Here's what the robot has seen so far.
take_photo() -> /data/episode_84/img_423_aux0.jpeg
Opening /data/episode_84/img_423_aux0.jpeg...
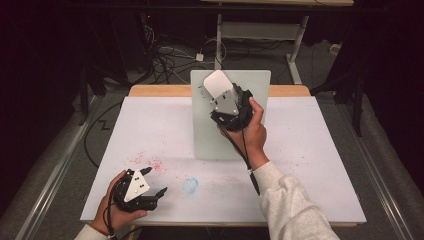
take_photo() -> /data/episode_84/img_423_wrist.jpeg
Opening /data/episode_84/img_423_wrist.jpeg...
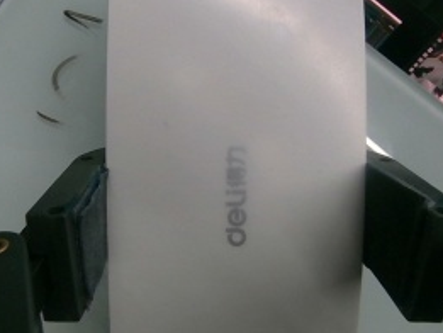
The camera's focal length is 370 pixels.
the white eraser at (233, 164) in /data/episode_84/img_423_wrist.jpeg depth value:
8.8 centimetres
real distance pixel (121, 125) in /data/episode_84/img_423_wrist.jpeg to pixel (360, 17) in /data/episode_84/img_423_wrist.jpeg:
6.3 centimetres
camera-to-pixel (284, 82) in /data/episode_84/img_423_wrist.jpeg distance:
8.9 centimetres
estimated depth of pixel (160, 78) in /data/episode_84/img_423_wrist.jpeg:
8.7 centimetres
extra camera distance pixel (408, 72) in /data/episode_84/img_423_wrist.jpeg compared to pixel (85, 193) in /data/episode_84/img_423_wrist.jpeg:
137.4 centimetres
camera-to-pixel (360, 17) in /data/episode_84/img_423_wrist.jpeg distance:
9.1 centimetres
